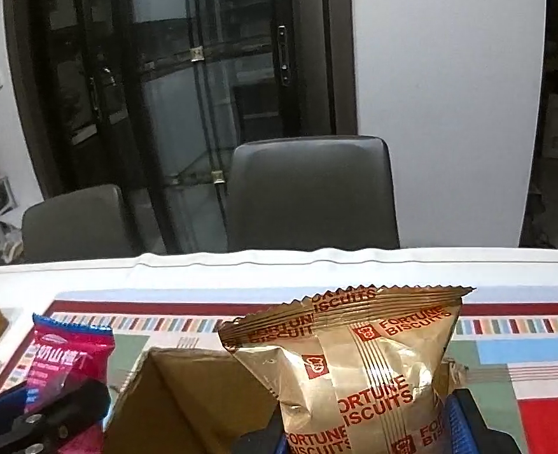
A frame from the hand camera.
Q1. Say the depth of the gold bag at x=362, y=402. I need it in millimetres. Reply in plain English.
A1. The gold bag at x=362, y=402 sits 80mm from the camera.

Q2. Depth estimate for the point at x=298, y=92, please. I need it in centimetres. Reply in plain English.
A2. Looking through the camera, the point at x=298, y=92 is about 133.9cm away.

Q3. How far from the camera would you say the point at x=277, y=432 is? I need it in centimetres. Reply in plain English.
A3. In camera coordinates, the point at x=277, y=432 has a depth of 8.8cm.

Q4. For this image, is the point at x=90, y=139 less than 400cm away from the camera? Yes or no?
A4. Yes

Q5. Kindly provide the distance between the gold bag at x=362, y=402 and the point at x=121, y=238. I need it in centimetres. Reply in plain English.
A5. Between the gold bag at x=362, y=402 and the point at x=121, y=238, the distance is 84.4cm.

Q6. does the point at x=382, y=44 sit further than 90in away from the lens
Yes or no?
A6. No

